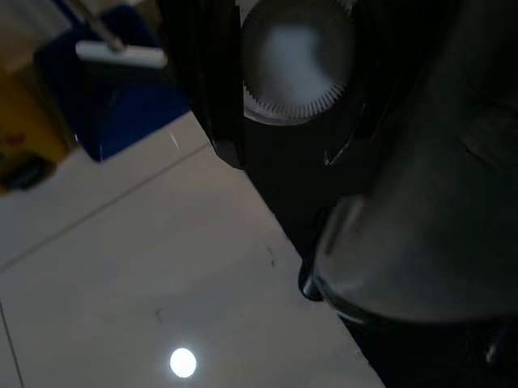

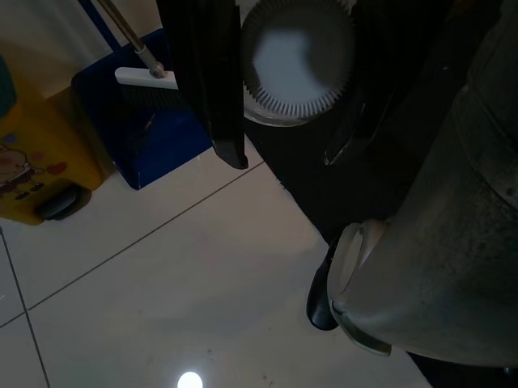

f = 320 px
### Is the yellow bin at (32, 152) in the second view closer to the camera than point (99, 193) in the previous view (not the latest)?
Yes.

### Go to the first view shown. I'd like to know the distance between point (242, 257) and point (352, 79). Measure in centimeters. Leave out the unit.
55.3

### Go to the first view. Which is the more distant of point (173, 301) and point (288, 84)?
point (173, 301)

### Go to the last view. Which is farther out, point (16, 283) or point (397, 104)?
point (16, 283)

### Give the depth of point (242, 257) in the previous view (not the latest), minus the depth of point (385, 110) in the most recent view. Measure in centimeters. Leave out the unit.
53.3

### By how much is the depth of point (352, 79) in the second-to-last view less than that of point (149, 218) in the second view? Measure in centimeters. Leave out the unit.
57.5

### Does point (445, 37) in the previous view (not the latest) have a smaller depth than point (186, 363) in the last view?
Yes.

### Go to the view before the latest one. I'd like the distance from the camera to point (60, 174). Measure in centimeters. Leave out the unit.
71.2

